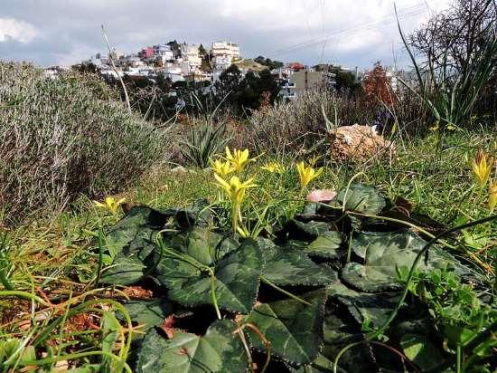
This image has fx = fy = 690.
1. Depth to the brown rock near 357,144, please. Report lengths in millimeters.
about 3013 millimeters
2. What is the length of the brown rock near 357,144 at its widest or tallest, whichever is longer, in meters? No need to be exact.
about 0.27 meters
